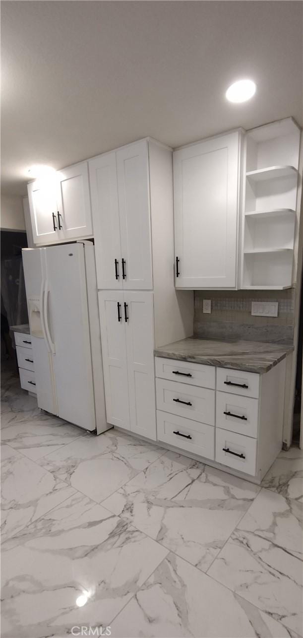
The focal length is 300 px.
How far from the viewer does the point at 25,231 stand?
3.47m

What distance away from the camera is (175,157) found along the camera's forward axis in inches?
90.0

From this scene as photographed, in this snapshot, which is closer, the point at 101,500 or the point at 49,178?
the point at 101,500

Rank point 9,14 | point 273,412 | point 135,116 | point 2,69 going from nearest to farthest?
point 9,14 < point 2,69 < point 135,116 < point 273,412

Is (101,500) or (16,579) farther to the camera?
(101,500)

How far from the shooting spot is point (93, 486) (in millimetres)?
2086

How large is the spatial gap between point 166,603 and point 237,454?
0.91 metres

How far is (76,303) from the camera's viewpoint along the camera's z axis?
2518 millimetres

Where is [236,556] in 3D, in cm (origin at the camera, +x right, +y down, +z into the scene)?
(44, 122, 154)

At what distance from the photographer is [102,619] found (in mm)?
1285

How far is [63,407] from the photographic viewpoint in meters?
2.90

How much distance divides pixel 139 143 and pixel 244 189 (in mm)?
798

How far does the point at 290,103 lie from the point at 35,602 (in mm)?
2839

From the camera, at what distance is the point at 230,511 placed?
1820mm

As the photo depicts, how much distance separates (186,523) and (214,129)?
247 cm

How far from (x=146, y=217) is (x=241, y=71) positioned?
0.98 m

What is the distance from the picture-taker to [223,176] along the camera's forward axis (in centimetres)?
208

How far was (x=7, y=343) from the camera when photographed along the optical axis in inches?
175

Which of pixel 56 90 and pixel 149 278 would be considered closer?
pixel 56 90

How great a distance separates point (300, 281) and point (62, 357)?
2.11 meters

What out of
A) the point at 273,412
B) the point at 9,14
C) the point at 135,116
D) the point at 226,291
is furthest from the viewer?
the point at 226,291

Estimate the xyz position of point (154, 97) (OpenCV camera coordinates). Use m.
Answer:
(0.02, -1.18, 1.59)

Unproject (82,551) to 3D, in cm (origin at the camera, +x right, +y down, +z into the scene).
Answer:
(-37, 124, 160)
